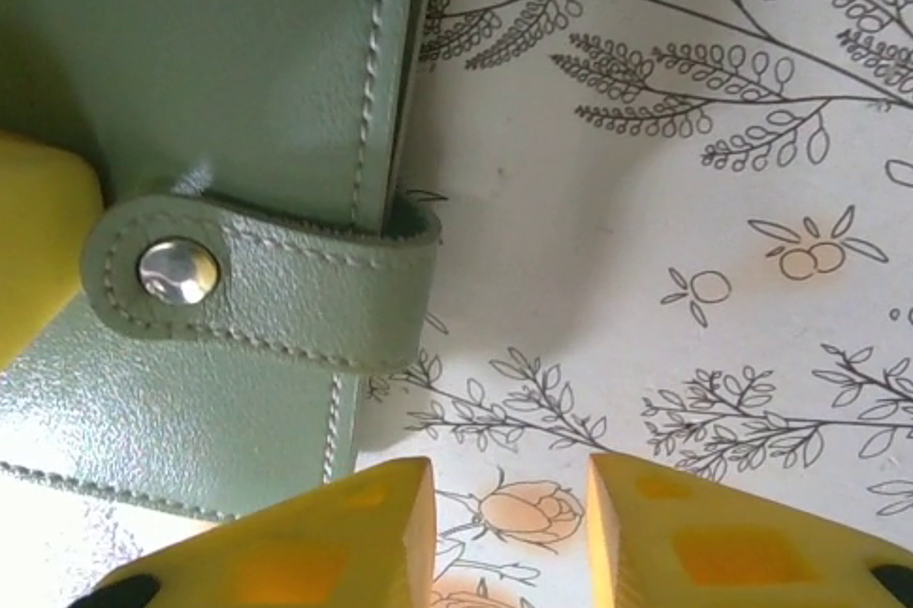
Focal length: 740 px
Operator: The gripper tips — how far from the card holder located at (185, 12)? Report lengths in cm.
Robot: 7 centimetres in a straight line.
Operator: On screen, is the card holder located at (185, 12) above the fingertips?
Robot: Yes.
